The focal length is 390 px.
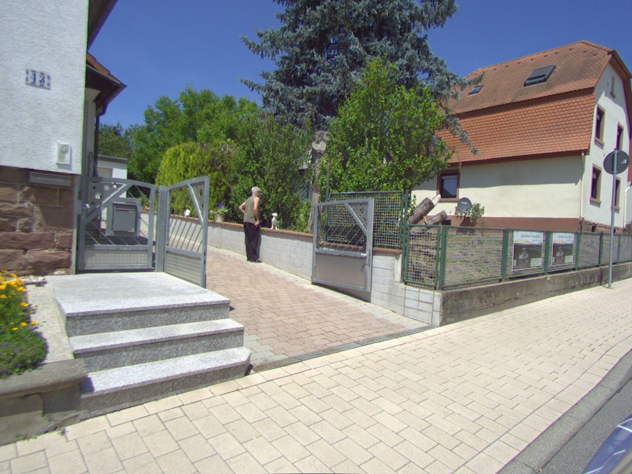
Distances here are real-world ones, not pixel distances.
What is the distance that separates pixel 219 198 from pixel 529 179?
15.5 meters

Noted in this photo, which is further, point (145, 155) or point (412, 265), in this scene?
point (145, 155)

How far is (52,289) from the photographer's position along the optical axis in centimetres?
365

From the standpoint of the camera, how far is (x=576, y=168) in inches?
694

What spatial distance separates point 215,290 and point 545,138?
60.3 feet

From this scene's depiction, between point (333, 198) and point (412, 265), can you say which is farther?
point (333, 198)

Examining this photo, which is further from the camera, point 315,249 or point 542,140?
point 542,140

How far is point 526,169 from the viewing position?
758 inches

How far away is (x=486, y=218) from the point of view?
69.2 feet

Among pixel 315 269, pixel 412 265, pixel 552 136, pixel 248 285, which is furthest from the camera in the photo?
pixel 552 136

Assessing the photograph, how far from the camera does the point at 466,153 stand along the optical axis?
21380 millimetres

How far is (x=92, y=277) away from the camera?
15.0 ft

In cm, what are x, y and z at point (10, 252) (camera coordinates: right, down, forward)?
(-334, 17, 428)

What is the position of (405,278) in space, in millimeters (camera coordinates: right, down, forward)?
(1368, 605, 6005)

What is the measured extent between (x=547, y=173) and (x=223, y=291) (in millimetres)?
18012

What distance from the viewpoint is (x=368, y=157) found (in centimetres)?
698

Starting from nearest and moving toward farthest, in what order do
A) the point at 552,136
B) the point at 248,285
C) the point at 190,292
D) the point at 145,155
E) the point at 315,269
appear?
1. the point at 190,292
2. the point at 248,285
3. the point at 315,269
4. the point at 552,136
5. the point at 145,155

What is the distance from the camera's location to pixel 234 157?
10.5 metres

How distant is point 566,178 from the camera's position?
17.9m

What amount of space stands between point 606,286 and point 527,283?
15.2 ft

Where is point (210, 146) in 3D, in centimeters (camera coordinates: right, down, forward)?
(-310, -255, 1148)

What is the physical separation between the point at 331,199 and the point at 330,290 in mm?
1622

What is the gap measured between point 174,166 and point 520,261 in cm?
1027
